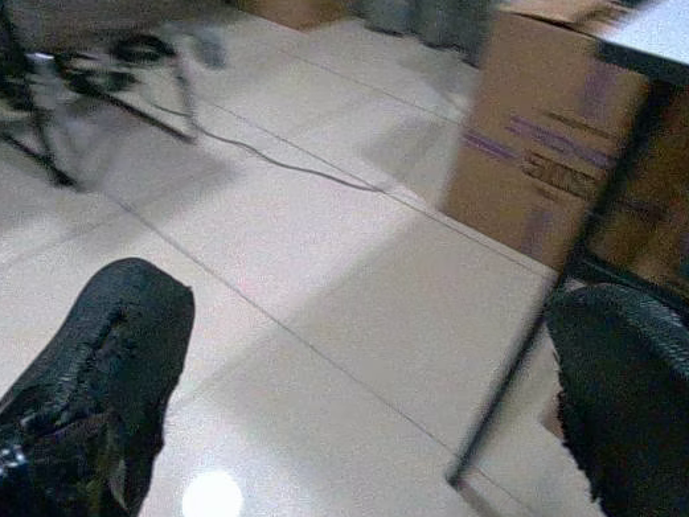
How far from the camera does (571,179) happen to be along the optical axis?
111.4 centimetres

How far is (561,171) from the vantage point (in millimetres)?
1120

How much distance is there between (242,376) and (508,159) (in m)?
0.73

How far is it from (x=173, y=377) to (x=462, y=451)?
2.643 feet

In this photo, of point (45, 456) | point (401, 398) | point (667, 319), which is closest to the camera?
point (45, 456)

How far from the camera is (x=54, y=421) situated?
0.06 m

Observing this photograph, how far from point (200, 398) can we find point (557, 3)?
1053mm

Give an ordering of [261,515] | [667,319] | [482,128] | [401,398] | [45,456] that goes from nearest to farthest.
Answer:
[45,456] < [667,319] < [261,515] < [401,398] < [482,128]

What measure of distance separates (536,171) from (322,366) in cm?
61.9

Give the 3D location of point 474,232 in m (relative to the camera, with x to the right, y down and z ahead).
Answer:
(0.316, -0.065, 1.316)

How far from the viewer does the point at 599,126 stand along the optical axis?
1.03 m

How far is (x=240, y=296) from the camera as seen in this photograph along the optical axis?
3.621 feet

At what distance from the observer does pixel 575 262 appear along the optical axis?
60.0 centimetres

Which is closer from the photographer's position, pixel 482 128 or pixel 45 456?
pixel 45 456

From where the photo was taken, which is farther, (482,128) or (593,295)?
(482,128)

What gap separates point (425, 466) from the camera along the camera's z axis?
2.891 ft

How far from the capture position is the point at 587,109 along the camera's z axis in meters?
1.03

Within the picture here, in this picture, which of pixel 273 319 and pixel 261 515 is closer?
pixel 261 515

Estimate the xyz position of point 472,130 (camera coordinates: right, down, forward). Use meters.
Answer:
(0.286, -0.287, 1.195)

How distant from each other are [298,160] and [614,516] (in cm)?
144.1

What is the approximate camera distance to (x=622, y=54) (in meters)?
0.44

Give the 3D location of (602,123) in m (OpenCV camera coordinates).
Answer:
(0.490, -0.257, 1.022)

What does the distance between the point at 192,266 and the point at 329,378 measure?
0.41 metres
